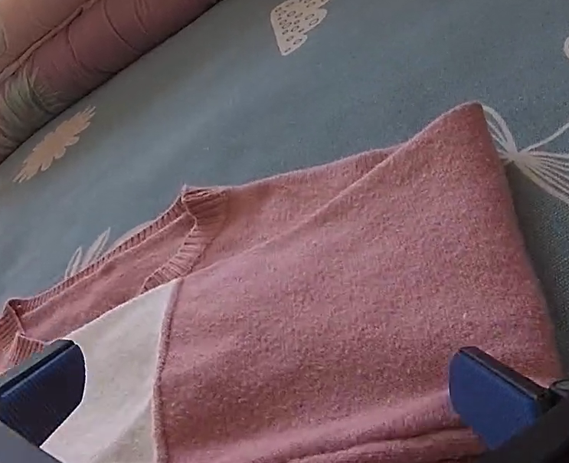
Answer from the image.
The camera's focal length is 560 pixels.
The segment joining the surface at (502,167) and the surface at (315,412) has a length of 4.8 in.
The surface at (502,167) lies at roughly 8.7 in from the camera.
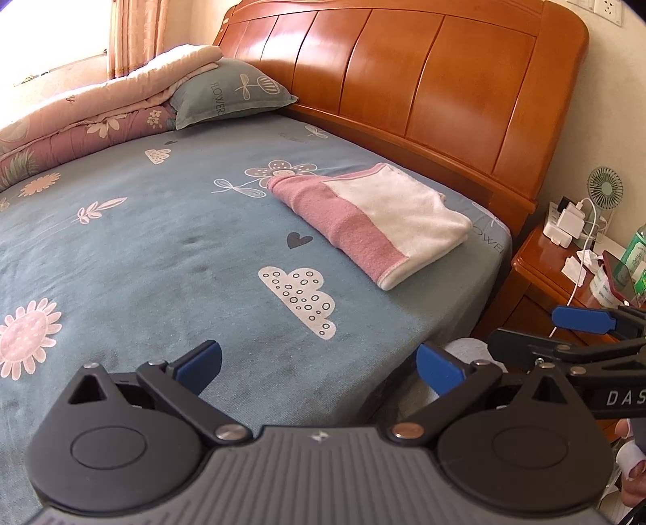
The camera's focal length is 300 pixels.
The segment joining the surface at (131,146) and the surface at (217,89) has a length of 13.1 in.
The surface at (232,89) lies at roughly 33.3 in from the camera.
